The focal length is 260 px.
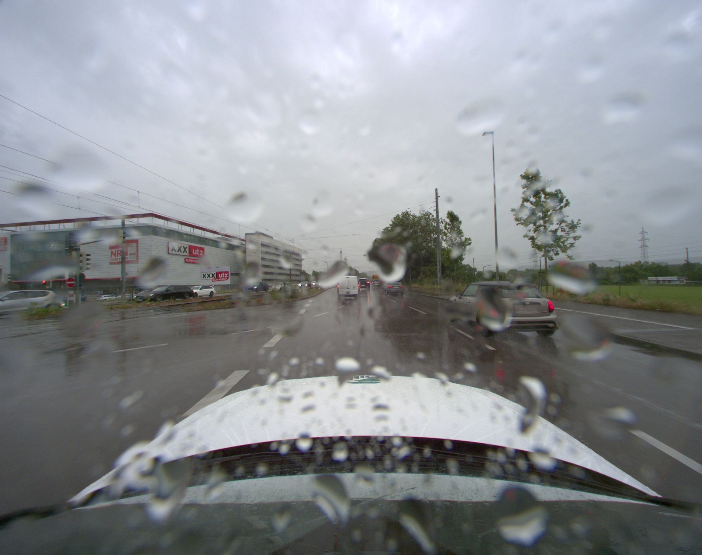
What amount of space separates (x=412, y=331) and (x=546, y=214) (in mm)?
12812

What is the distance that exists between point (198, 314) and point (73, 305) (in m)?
7.55

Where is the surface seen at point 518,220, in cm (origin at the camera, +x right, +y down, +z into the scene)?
(1009, -337, 1631)

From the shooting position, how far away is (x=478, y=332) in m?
7.26

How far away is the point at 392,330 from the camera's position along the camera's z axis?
7.74 metres

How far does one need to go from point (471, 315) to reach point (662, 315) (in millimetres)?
6145

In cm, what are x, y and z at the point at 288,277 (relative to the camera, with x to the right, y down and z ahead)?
(-515, 11, 1993)

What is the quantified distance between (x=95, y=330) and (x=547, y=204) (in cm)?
2472

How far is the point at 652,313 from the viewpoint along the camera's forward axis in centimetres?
850

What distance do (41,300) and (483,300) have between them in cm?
2342

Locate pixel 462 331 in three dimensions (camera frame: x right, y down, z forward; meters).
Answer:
(3.02, 1.55, 7.45)

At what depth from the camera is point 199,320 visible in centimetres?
1478

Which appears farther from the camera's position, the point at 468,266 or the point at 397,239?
the point at 397,239

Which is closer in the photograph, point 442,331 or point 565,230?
point 442,331

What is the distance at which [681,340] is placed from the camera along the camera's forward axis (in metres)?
5.53

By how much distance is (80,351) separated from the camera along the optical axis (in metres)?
15.0

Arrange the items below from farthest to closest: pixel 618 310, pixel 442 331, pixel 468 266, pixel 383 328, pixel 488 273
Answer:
1. pixel 468 266
2. pixel 488 273
3. pixel 618 310
4. pixel 383 328
5. pixel 442 331

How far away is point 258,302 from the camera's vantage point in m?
16.3

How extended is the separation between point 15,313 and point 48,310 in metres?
2.57

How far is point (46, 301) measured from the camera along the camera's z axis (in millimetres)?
15646

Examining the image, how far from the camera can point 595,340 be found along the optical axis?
5.36 meters

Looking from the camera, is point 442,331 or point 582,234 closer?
point 442,331

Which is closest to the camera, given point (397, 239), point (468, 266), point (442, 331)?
point (442, 331)
